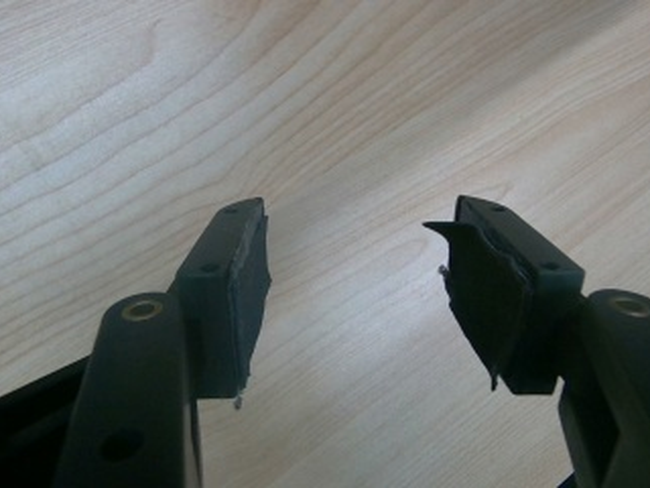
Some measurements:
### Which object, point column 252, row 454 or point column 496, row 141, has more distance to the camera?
Point column 496, row 141.

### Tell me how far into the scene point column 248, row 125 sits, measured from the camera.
0.178 m.

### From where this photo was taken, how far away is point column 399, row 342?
0.185 m.

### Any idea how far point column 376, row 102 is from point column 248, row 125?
0.056 m.

